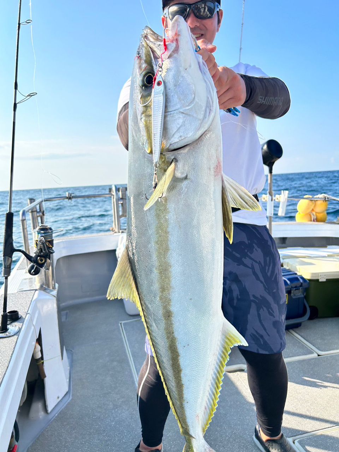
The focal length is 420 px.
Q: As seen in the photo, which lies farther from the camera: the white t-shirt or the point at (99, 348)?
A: I think the point at (99, 348).
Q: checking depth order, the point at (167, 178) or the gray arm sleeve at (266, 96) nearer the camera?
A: Closer: the point at (167, 178)
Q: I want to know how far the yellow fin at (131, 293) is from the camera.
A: 109.3 centimetres or so.
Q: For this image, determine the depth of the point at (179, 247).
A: Roughly 98.4 centimetres from the viewpoint.
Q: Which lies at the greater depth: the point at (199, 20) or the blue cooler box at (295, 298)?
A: I'd go with the blue cooler box at (295, 298).
